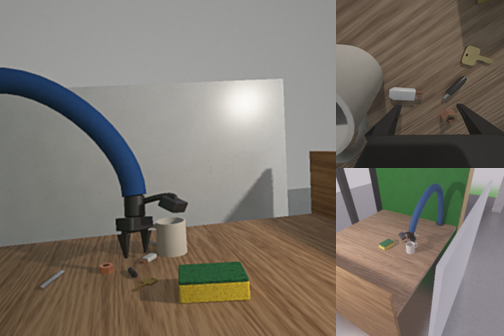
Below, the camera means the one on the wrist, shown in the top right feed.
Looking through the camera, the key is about 124 mm away.
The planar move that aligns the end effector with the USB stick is 34 mm left and 14 mm up.
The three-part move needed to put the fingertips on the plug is 43 mm right, 18 mm up and 22 mm forward.
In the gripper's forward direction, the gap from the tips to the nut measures 15 mm.
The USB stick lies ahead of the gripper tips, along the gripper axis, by 6 mm.
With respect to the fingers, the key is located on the right.
